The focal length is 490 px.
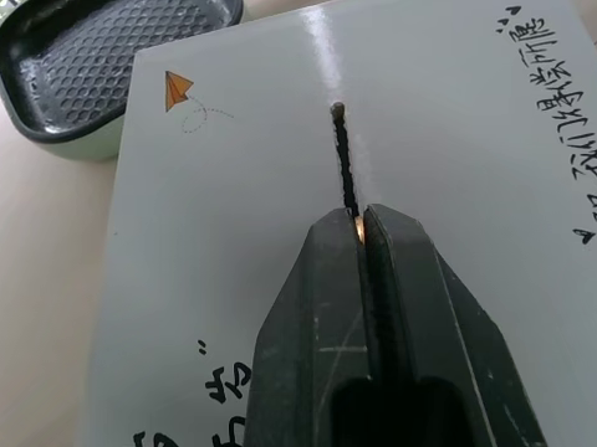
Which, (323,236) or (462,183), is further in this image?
(462,183)

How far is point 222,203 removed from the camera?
0.400 feet

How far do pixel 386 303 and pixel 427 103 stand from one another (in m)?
0.07

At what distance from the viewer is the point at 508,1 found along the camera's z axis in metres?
0.14

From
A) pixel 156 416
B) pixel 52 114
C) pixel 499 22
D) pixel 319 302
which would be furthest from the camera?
pixel 52 114

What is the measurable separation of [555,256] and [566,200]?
0.01 m

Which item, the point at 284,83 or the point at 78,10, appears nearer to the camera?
the point at 284,83

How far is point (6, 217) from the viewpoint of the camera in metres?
0.33

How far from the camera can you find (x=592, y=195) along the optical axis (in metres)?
0.11

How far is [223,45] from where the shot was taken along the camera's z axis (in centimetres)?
14.7

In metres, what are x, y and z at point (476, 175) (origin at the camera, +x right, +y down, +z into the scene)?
(0.043, -0.012, 0.116)

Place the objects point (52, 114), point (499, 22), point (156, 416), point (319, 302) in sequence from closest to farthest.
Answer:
point (319, 302) → point (156, 416) → point (499, 22) → point (52, 114)

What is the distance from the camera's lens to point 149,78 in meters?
0.15

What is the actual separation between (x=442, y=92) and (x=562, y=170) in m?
0.04

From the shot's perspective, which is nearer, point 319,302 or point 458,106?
point 319,302

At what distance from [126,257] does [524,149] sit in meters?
0.10

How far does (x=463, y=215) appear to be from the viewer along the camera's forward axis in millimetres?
112

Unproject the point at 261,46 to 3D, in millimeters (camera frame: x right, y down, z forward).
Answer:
(-11, -53, 144)

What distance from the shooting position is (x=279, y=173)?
0.12 m

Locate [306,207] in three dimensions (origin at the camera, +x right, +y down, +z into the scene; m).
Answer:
(0.002, -0.004, 0.116)

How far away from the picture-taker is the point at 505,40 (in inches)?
5.27

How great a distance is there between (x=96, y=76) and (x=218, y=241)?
27.2 centimetres

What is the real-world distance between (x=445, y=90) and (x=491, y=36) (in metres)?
0.03
